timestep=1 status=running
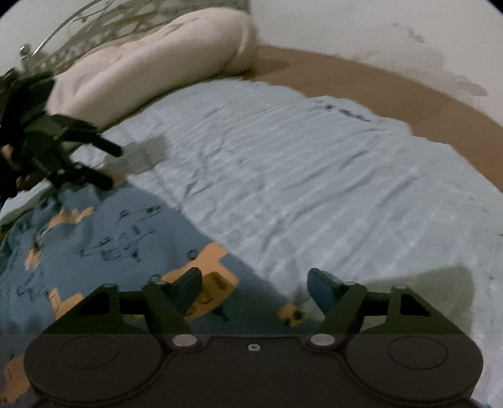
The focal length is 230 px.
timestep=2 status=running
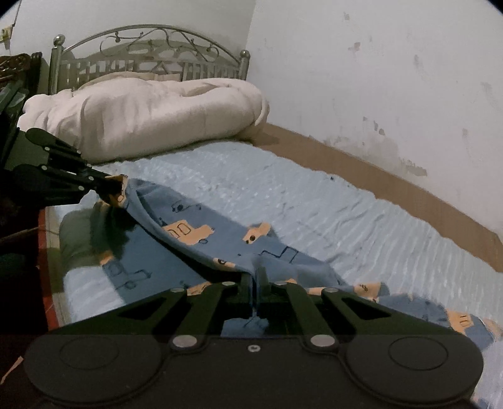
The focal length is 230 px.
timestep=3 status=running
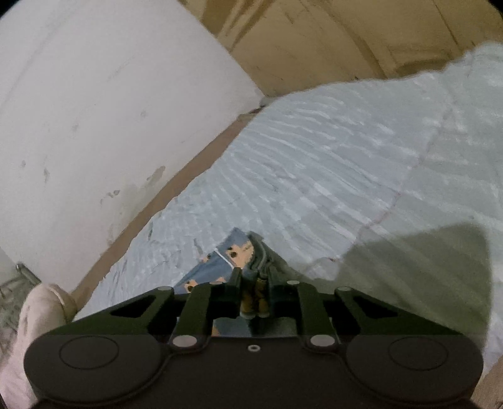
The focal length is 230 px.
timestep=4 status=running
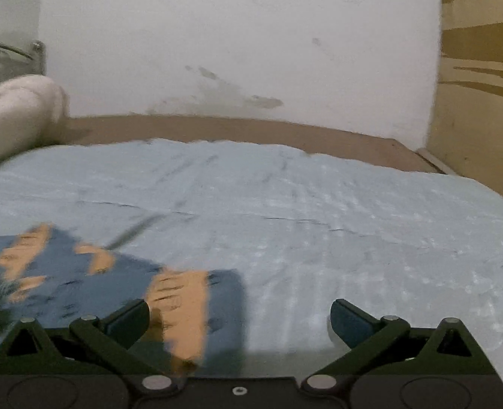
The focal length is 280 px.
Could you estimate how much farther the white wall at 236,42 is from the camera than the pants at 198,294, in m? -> 1.000 metres
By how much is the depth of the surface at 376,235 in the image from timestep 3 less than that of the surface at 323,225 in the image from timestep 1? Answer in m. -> 0.039 metres
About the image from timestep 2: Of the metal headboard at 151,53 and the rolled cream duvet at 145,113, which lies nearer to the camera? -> the rolled cream duvet
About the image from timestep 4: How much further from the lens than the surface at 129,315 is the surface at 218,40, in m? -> 1.084 metres
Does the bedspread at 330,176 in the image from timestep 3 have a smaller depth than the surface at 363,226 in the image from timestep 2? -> yes
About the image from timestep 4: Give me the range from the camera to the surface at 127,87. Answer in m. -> 1.352 metres
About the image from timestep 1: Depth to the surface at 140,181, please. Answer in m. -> 0.269 metres
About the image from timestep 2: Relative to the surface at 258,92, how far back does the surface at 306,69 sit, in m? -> 0.451 metres
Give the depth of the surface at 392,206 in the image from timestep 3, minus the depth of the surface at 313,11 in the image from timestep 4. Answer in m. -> -0.906 metres
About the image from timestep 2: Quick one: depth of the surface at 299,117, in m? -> 1.549 metres
